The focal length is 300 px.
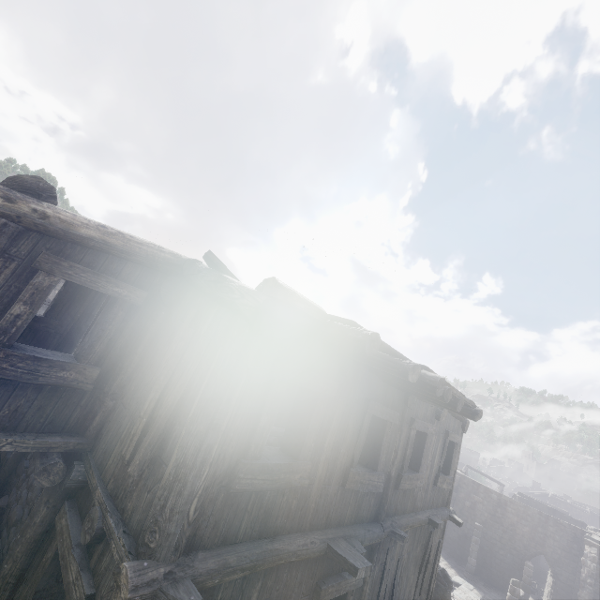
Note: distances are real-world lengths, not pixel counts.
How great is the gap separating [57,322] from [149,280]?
14.9ft

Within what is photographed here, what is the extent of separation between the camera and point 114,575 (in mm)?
2510

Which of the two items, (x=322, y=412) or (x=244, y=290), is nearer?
(x=244, y=290)

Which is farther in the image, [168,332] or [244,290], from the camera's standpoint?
[168,332]

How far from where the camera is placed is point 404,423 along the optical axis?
625 cm

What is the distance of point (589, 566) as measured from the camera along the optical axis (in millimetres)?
19547

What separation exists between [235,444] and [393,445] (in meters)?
4.02

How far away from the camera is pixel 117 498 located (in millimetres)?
3273

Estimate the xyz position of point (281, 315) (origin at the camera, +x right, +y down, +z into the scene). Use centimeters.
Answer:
(-22, 18, 353)

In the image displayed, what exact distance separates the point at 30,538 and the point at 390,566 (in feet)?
20.2

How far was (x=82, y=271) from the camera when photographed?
3.98 metres

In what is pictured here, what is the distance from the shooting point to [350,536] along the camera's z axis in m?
4.80

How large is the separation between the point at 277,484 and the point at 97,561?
6.33 ft

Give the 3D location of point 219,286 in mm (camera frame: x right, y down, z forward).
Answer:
(-1078, -183, 4035)

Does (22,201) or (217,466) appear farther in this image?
(22,201)

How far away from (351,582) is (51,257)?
21.6 feet

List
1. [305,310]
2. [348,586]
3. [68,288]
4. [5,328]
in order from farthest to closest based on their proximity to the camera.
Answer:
[68,288], [348,586], [5,328], [305,310]

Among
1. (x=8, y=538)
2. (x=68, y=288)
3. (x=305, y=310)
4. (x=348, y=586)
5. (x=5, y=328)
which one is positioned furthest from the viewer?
(x=68, y=288)

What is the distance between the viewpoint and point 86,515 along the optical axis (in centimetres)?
352

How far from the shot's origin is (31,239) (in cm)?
365

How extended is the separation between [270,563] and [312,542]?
0.83 m

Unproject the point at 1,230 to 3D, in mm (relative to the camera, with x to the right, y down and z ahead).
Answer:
(-3369, -788, 3385)

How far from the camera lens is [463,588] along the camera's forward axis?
70.1ft
